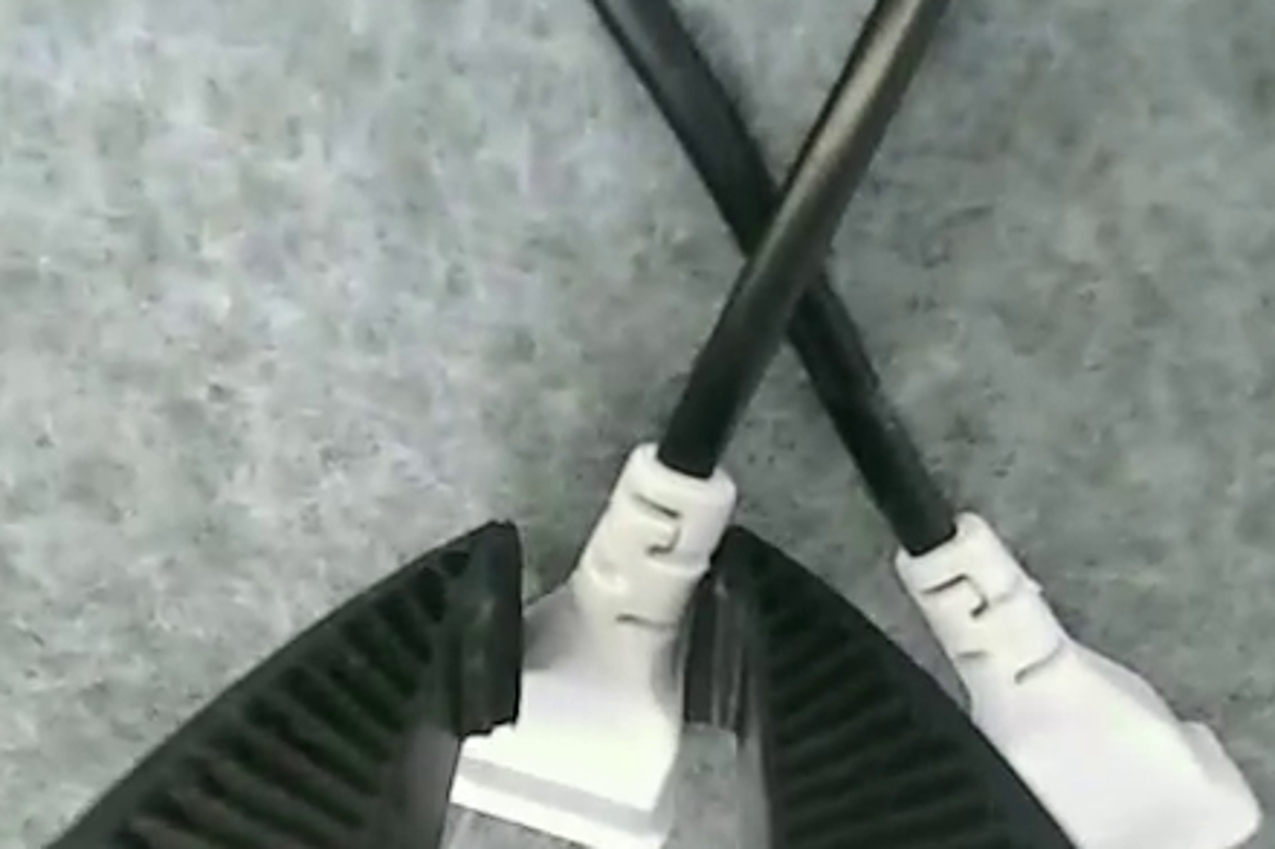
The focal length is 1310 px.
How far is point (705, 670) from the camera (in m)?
0.12
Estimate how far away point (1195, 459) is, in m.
0.12
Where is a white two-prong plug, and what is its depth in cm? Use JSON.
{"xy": [604, 682], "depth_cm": 12.4}
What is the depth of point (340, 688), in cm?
10.4
